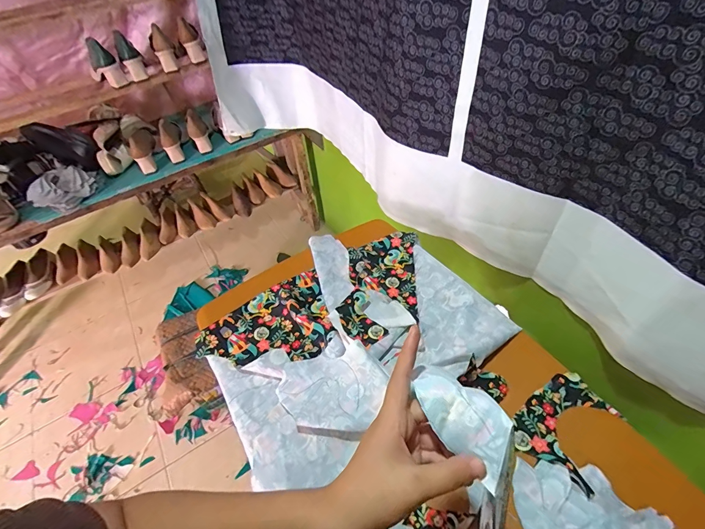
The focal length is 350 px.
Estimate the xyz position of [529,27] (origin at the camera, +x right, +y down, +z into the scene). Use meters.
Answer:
(0.254, -0.339, 0.496)

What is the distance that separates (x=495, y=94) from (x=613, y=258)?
1.143ft

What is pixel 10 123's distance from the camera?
40.30 inches

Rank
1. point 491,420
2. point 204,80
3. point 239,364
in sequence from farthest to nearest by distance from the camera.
point 204,80 → point 239,364 → point 491,420

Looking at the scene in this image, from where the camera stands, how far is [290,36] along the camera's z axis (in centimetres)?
114.7

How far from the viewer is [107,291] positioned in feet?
5.231

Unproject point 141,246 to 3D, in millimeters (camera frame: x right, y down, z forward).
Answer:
(-887, -76, 1455)

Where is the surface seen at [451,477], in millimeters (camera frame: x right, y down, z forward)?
(67, 145, 235)

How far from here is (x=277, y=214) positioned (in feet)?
6.047

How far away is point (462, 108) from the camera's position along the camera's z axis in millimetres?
654

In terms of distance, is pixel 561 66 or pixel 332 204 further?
pixel 332 204

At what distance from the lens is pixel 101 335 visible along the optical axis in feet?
4.860

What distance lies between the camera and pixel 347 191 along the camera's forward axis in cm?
169.4

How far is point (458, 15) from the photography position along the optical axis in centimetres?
56.5

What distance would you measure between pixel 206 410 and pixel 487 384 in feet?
3.458

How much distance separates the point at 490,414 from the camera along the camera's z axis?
253 millimetres

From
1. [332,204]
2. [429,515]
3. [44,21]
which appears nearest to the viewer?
[429,515]

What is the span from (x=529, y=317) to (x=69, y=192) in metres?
1.393

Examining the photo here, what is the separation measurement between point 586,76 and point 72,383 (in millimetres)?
1813

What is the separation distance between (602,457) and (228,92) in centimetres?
133.8

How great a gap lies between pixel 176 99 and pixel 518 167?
1359 mm

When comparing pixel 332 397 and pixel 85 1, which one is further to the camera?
pixel 85 1

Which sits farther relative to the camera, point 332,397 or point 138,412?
point 138,412
